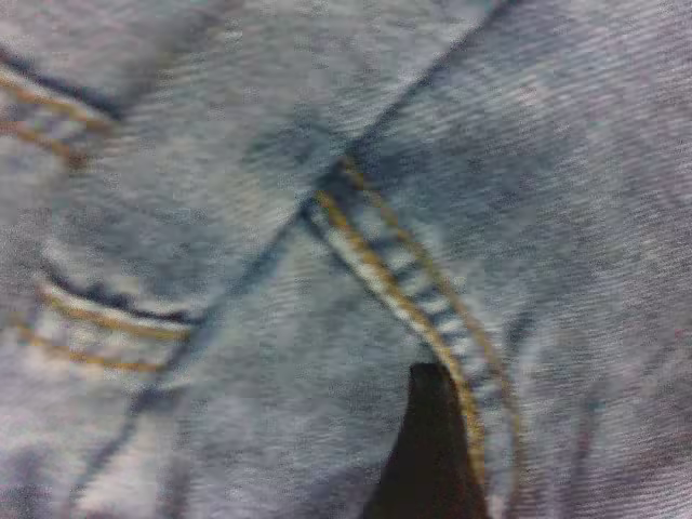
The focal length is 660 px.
camera to pixel column 425, row 474 longer than camera to pixel column 616, row 502? Yes or no?
Answer:
No.
camera to pixel column 401, row 495 distance pls
Give it in millimetres.
Answer:
83 millimeters.
How far does pixel column 425, row 474 sit from pixel column 479, row 458? Give it in millimetres.
Answer:
35 millimeters.
Depth check: which is nearer the camera, pixel column 428, row 470 or pixel column 479, row 458?
Answer:
Pixel column 428, row 470.
What's the depth to pixel column 436, row 402? Give it in millimetres.
Answer:
108 millimeters.
How far is it from pixel column 616, row 502 over to pixel column 401, row 495? Give it in millimetres.
Answer:
62 millimeters.
the camera and pixel column 433, row 386 less than 70 millimeters apart? Yes or no?
Answer:
No.
